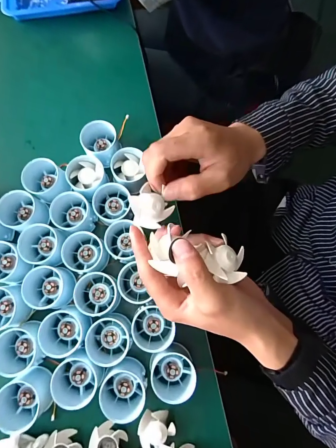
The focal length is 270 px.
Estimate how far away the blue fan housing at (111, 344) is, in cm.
34.2
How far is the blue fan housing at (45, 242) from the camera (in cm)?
37.5
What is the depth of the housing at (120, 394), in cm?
33.0
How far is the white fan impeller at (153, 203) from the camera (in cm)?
27.4
